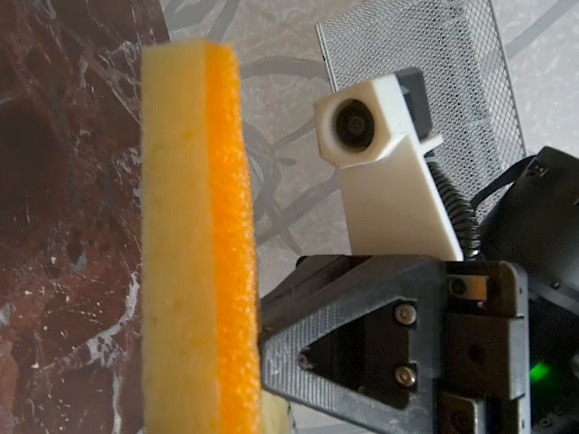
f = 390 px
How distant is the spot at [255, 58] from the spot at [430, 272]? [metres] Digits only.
0.536
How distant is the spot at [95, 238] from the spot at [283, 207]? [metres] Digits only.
0.394
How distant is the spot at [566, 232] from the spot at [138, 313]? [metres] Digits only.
0.276
